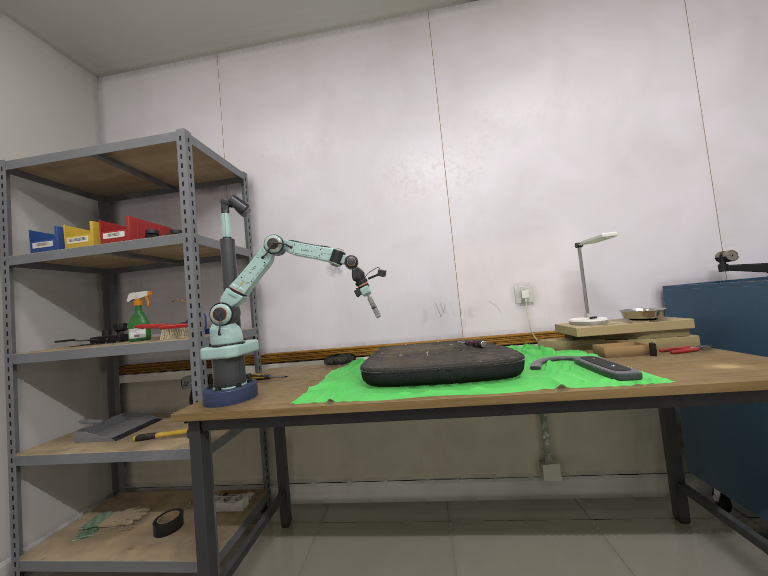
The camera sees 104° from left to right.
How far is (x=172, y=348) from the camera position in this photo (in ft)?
3.908

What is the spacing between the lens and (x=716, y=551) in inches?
42.98

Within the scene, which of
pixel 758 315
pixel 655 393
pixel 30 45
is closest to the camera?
pixel 655 393

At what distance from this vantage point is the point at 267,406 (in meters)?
0.899

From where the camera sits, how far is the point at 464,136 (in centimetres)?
155.7

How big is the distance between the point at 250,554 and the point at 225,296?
1144 millimetres

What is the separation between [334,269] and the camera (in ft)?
5.289

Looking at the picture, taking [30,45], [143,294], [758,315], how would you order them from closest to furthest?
[758,315], [143,294], [30,45]

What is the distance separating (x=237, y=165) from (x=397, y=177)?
916mm

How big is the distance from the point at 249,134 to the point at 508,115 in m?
1.410

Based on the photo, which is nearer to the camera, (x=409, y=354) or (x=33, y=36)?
(x=409, y=354)

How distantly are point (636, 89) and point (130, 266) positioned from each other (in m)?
2.836

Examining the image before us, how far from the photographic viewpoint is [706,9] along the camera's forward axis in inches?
56.82

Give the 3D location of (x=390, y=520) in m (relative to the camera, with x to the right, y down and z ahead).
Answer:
(0.030, 1.088, 1.403)

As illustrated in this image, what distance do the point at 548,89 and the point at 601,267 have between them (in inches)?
36.77

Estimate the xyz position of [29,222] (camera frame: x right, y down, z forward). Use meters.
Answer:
(-1.704, -0.315, 1.441)

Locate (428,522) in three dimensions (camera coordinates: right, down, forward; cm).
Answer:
(20.3, 107.1, 136.9)

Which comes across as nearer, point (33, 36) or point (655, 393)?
point (655, 393)

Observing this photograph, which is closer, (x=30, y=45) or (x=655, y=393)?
(x=655, y=393)

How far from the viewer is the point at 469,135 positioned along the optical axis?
155.4 centimetres

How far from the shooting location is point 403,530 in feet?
4.382

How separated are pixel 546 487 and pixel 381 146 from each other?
1.904 m

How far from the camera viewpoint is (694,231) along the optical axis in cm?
141.4
